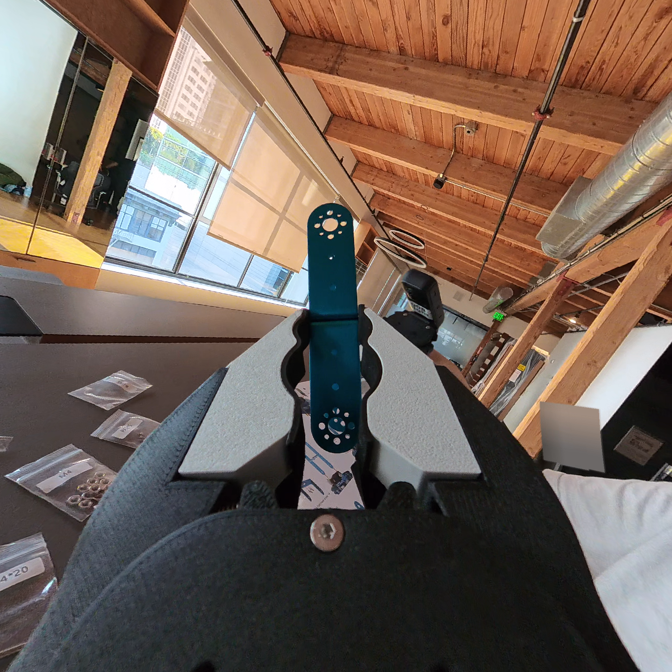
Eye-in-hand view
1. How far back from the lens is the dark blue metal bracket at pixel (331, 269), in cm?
about 13.7 cm
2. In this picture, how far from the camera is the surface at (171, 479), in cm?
about 6.3 cm
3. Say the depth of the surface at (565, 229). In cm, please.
about 261.7 cm
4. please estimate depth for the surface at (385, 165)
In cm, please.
about 488.4 cm
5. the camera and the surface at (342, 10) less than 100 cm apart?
no
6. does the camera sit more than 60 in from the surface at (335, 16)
yes
